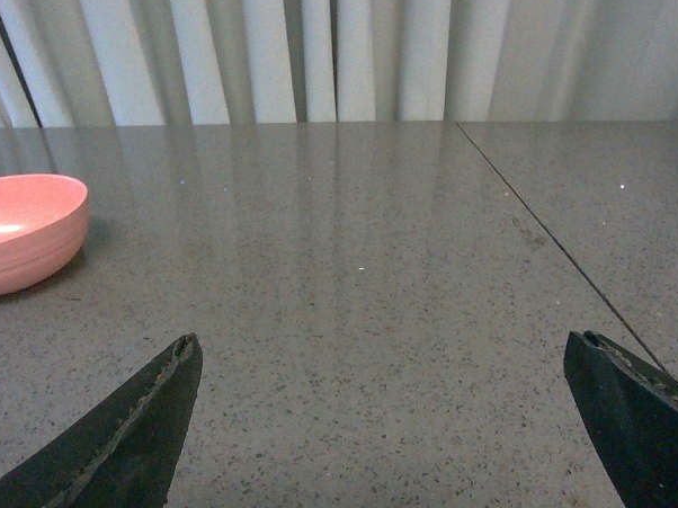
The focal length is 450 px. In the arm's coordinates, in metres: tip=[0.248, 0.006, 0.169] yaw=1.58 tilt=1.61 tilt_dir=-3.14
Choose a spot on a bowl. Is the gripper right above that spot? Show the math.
Bowl: pixel (30, 217)
Going straight down, the gripper lands: below the picture
Offset right in the picture ≈ -0.274 m
Offset up in the picture ≈ 0.273 m
Picture right, in the arm's axes = (cos(yaw), sin(yaw)) = (cos(1.58), sin(1.58)) = (-0.009, 1.000)
Picture up, in the arm's axes = (-sin(yaw), cos(yaw)) = (-1.000, -0.009)
Move = offset right · picture right + offset up · picture up = -0.274 · (-0.009, 1.000) + 0.273 · (-1.000, -0.009) = (-0.271, -0.276) m
Goal = tip + move = (0.248, 0.006) + (-0.271, -0.276) = (-0.023, -0.270) m
Length of the move = √((-0.271)² + (-0.276)²) = 0.387 m
Lined up (within 0.02 m)? 0.387 ≥ 0.02, so no
